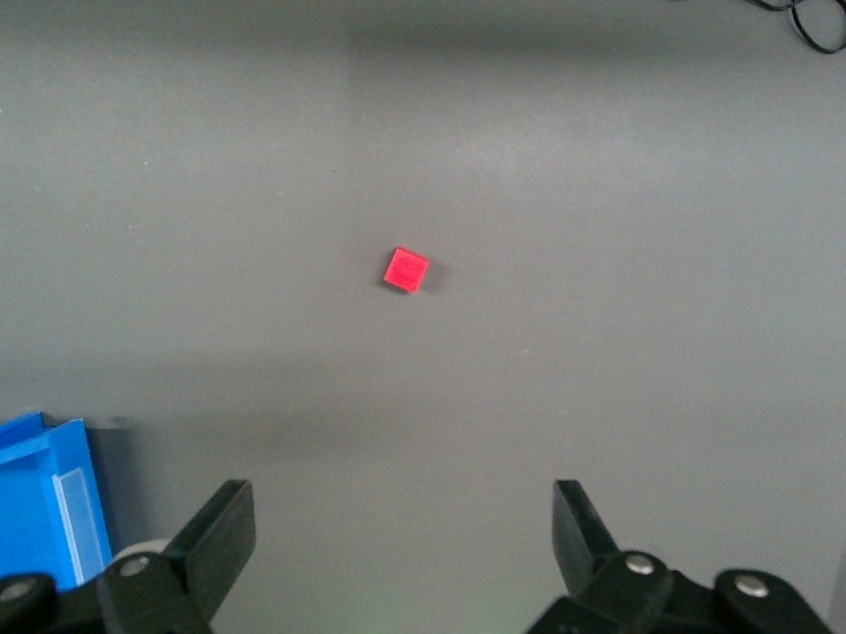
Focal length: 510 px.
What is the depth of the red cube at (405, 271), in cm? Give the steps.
Real size: about 3.9 cm
Endpoints: (399, 286), (414, 253)
Size in pixels = sqrt((414 - 399)^2 + (286 - 253)^2) = 36 px
Distance = focal length * real size / size in pixels = 510 * 3.9 / 36 = 55.2 cm
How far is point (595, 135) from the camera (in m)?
0.545
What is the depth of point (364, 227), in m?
0.554
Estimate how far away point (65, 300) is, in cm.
55.5
